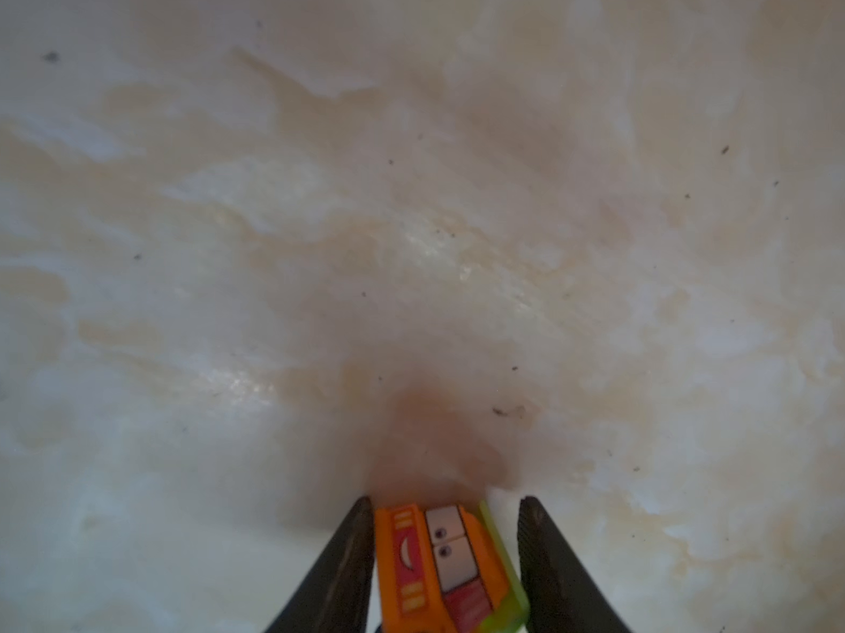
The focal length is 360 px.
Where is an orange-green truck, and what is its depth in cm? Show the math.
Pixel: (430, 566)
Opposite edges: (378, 569), (509, 569)
Size in the image = 509 - 378 = 131 px
True size ≈ 2.9 cm
Depth = focal length · true size / size in the image = 360 · 2.9 / 131 = 8.0 cm
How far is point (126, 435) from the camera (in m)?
0.08
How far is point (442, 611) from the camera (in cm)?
7.1
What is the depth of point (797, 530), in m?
0.14
